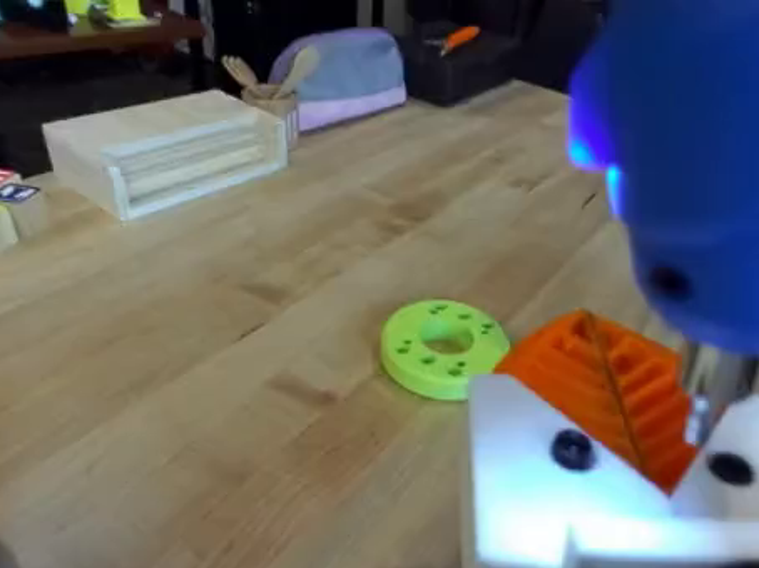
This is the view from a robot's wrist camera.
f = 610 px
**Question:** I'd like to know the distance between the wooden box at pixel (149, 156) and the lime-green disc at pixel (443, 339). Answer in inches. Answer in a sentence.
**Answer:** That's roughly 12.9 inches.

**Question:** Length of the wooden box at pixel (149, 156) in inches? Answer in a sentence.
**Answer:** It's about 8.5 inches long.

